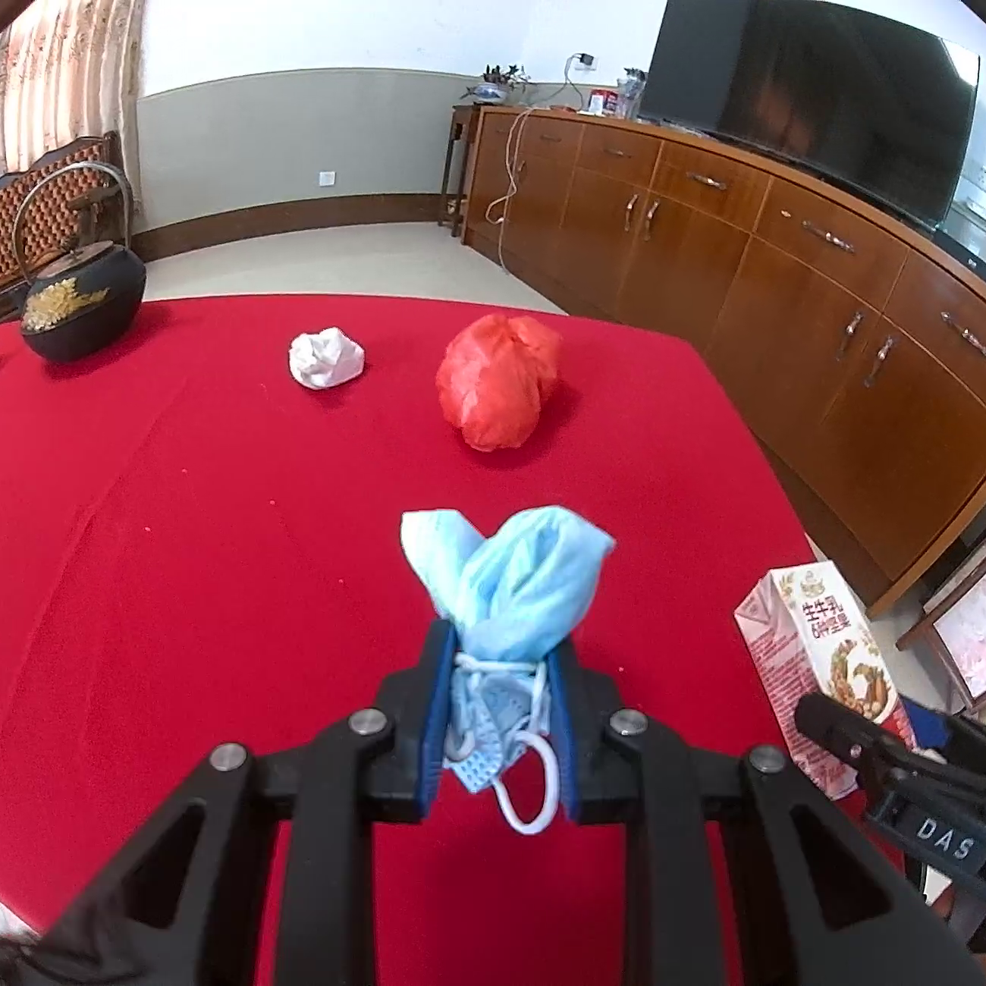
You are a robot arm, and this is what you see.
Q1. With x increasing rightward, is the step dx from the image centre to the white paper wad positive?
A1. No.

Q2. If objects are stored in an array ordered by image column, with index 0 at the left, which gets index 0: the crumpled blue face mask or the white paper wad?
A2. The white paper wad.

Q3. Is the strip of image to the left of the long wooden cabinet at pixel 814,289 narrower than the strip to its right?
A3. No.

